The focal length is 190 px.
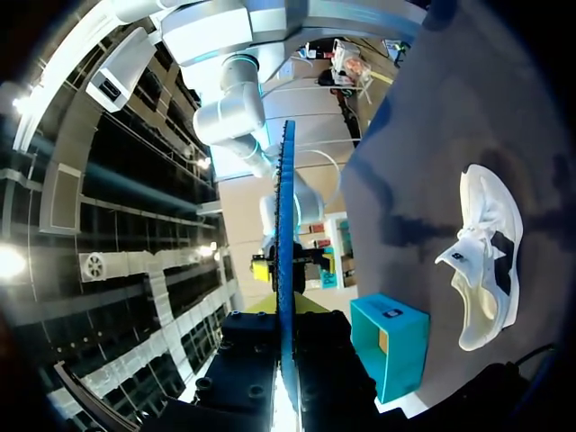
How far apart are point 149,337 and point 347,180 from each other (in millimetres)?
5211

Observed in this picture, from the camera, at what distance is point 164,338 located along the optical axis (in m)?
3.520

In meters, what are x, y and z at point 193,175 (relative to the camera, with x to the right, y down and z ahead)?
(-3.259, -1.588, 5.952)

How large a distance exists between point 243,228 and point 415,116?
7.193 ft

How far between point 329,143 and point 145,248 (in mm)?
4815

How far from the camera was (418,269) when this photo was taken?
430mm

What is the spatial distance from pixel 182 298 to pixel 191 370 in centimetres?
241.3

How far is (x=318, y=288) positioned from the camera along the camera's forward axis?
96.80 inches

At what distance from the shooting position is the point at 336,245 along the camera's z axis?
182.2 centimetres

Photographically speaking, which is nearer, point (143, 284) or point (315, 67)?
point (315, 67)

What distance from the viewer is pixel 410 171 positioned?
1.383 feet

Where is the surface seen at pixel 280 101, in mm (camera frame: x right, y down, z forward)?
(-87, -1714, 2352)

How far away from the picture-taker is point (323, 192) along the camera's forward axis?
228.8 centimetres

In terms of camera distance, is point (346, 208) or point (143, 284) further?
point (143, 284)

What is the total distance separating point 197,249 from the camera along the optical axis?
6055 mm

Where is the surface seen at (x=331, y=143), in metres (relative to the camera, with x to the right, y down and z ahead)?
(0.586, -0.999, 2.282)

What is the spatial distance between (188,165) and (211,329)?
19.338ft

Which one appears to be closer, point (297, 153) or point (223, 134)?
point (223, 134)

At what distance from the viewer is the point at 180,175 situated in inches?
213.91

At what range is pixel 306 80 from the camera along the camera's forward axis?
239.8cm

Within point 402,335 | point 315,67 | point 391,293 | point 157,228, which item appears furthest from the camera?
point 157,228

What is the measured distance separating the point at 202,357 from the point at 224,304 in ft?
7.667

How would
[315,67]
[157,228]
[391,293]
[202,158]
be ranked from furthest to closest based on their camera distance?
[202,158] → [157,228] → [315,67] → [391,293]
